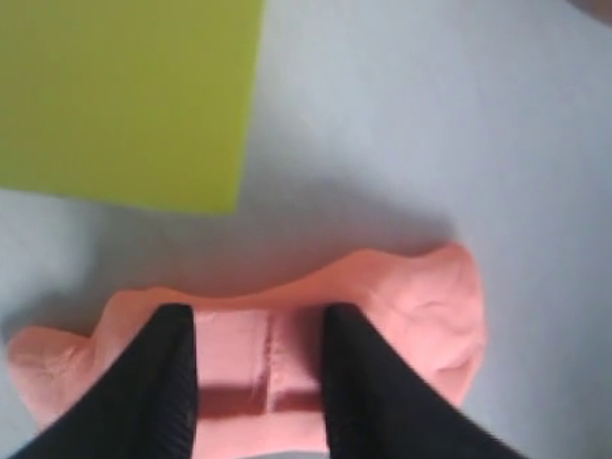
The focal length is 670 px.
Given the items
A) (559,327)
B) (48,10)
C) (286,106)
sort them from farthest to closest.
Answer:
(559,327)
(286,106)
(48,10)

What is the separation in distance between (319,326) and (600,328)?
0.064m

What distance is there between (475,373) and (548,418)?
23 millimetres

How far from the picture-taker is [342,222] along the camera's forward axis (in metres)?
0.140

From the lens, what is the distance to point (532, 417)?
0.518 ft

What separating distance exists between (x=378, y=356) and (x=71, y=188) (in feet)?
0.162

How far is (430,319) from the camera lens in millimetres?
136

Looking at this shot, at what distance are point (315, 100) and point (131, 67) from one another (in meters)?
0.068

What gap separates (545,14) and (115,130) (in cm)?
9.8

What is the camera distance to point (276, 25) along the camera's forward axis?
0.128m

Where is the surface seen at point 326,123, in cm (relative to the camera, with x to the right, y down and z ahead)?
(0.4, -2.1, 13.4)

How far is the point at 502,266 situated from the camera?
147 millimetres

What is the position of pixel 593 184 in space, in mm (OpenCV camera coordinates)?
(59, -10, 145)

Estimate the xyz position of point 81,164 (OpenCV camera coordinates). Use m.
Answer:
(-0.024, -0.007, 0.071)

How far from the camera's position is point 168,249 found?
0.449 ft

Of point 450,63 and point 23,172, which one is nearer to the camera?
point 23,172

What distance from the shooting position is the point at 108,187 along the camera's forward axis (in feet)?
0.238

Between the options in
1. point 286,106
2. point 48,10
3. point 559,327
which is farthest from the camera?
point 559,327

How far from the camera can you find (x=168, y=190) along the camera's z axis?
7.3cm

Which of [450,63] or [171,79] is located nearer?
[171,79]

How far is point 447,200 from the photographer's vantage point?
142 millimetres

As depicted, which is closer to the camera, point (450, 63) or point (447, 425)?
point (447, 425)
